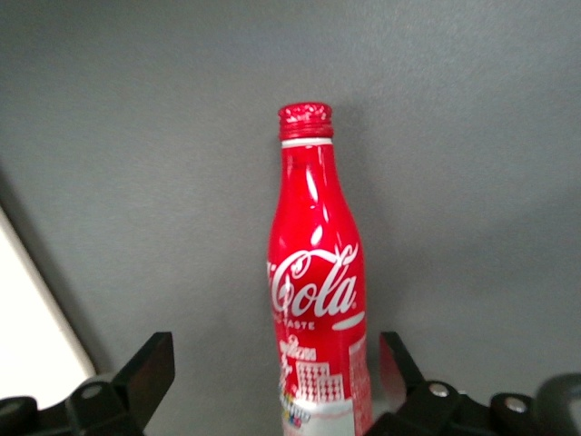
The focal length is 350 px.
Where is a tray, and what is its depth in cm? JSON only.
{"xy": [24, 318], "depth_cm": 23.9}
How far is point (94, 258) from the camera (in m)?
0.23
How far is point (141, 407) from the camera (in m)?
0.11
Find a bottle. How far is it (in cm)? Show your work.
Pixel: (314, 282)
Opposite edges: (268, 272), (364, 267)
Apparent size = √((364 − 268)² + (272 − 267)²) = 96 px
True size ≈ 4.5 cm
Depth = focal length × true size / apparent size = 350 × 4.5 / 96 = 16.4 cm
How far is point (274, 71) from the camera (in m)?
0.20
